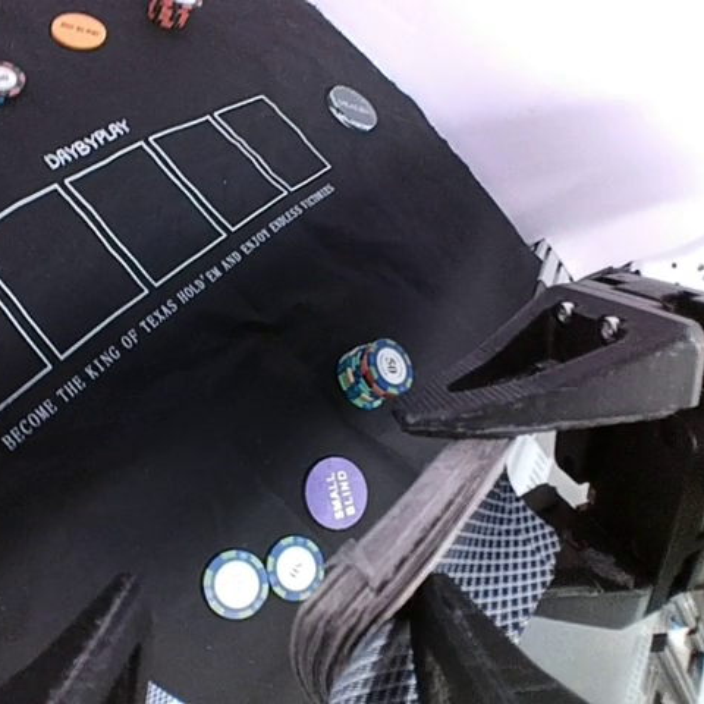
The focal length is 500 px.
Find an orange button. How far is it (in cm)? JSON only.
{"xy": [81, 33], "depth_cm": 34.2}
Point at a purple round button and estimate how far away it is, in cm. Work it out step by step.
Location: (335, 487)
Edges: (336, 456), (336, 530)
Apparent size = 530 - 456 = 74 px
Physical size ~ 4.8 cm
Distance = focal length * physical size / apparent size = 500 * 4.8 / 74 = 32.4 cm
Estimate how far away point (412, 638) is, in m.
0.09
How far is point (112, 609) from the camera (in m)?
0.08
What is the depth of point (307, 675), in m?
0.08
